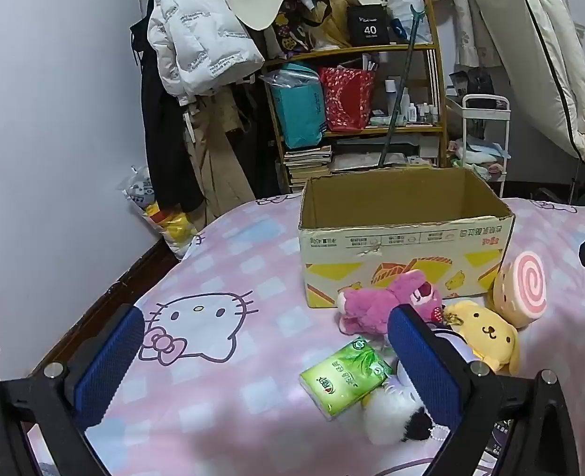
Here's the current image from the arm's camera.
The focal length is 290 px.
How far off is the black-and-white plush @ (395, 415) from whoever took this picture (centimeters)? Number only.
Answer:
18.9
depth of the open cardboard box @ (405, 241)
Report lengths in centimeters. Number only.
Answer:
27.4
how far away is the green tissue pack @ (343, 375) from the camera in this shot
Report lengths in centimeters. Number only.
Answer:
24.2
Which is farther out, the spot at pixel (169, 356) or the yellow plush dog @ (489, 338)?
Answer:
spot at pixel (169, 356)
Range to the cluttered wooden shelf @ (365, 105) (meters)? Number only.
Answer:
1.009
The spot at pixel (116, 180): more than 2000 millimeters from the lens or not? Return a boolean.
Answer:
False
